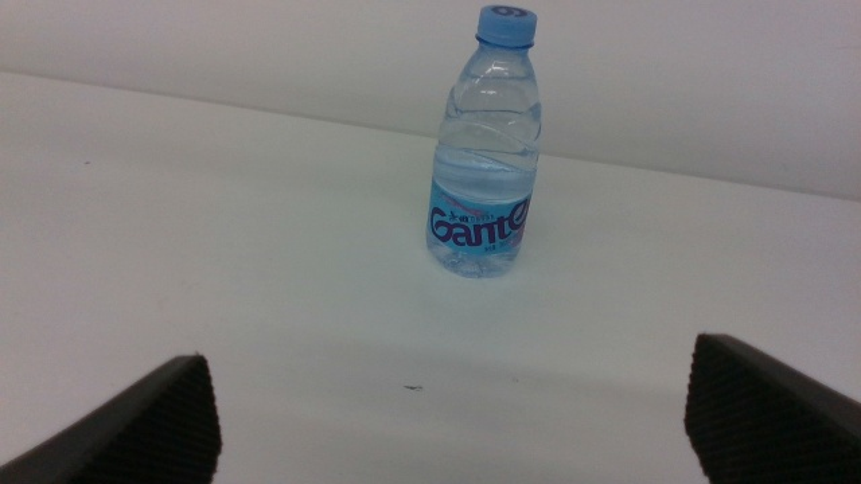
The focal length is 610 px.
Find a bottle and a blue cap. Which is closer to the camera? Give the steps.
Bottle: pixel (486, 156), depth ≈ 34.3 cm
Blue cap: pixel (506, 22), depth ≈ 30.3 cm
Depths: 30.3 < 34.3
Closer: blue cap
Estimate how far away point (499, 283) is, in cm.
39.9
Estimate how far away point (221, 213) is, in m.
0.433
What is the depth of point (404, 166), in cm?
52.3
